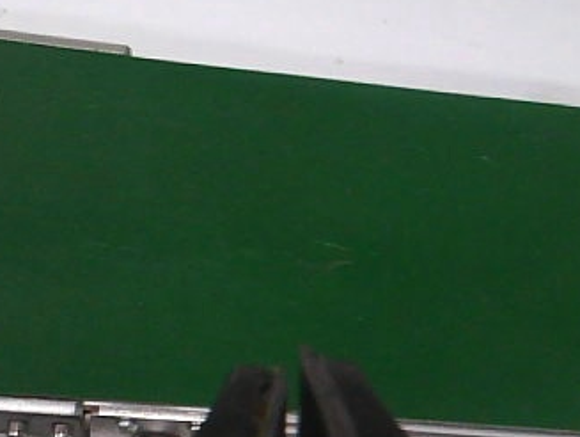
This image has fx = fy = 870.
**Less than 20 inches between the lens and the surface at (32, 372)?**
yes

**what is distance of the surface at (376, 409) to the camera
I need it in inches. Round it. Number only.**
4

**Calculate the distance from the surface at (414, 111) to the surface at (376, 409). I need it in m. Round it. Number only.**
0.30

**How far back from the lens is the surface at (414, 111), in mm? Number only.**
381

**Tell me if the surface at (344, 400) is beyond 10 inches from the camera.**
no

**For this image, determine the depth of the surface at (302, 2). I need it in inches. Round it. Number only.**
19

